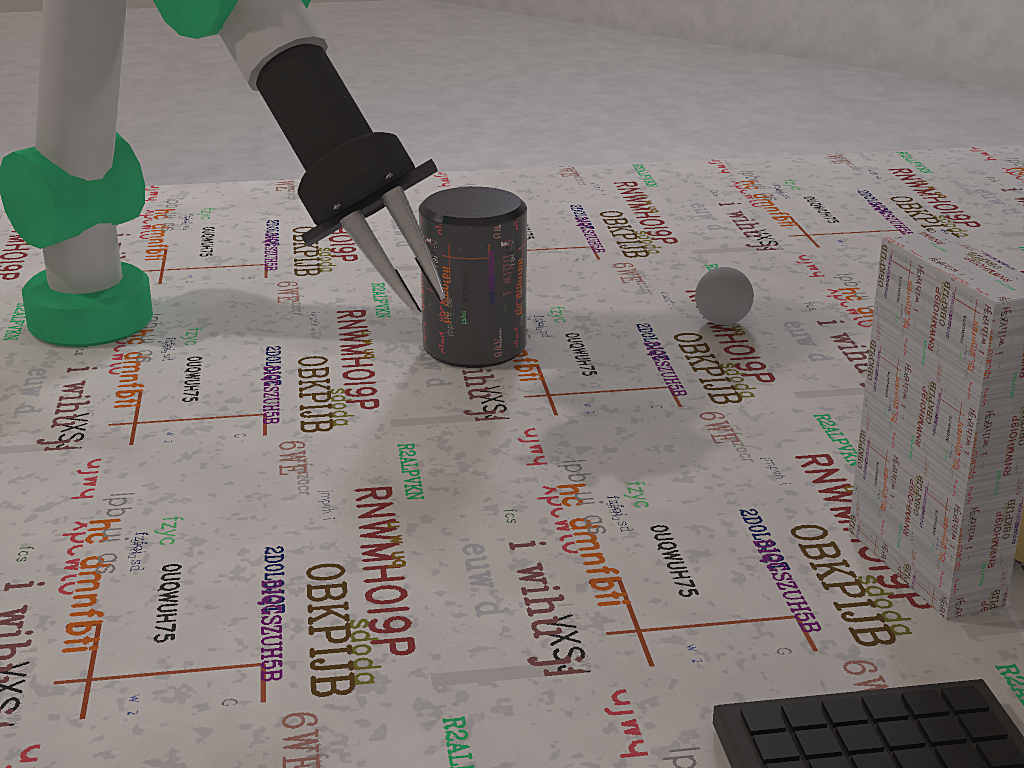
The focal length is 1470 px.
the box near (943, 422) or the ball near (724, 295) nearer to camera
the box

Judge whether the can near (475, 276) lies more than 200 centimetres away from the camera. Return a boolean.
false

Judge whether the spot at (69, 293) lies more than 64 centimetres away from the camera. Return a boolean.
true

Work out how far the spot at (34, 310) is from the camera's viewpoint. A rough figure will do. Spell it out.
one hundred five centimetres

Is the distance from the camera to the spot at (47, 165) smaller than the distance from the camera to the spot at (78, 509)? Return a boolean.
false

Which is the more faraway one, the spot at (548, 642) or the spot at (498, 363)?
the spot at (498, 363)

